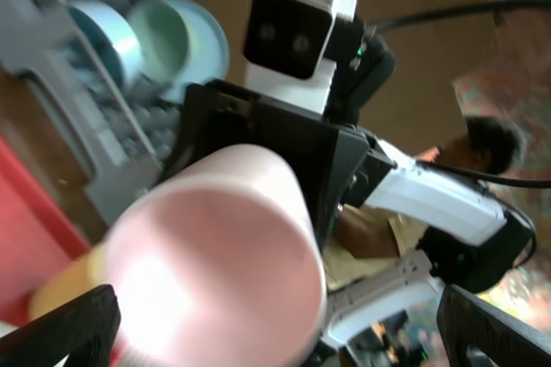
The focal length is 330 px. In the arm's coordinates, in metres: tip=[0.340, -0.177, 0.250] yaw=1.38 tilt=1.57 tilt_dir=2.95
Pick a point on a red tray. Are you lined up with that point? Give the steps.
Red tray: at (18, 241)
Where the gripper would land, going straight down: (243, 315)
Gap right in the image ≈ -0.024 m
Gap up in the image ≈ 0.178 m
Image right, in the arm's axes = (cos(yaw), sin(yaw)) = (cos(1.38), sin(1.38)) = (0.190, 0.982)
Image up, in the arm's axes = (-sin(yaw), cos(yaw)) = (-0.982, 0.190)
Move = gap right · image right + gap up · image up = -0.024 · (0.190, 0.982) + 0.178 · (-0.982, 0.190) = (-0.179, 0.010) m
New position = tip + move = (0.340, -0.177) + (-0.179, 0.010) = (0.161, -0.167) m
Length of the move = √((-0.179)² + 0.010²) = 0.179 m
Lined up (within 0.02 m)? 0.179 ≥ 0.02, so no
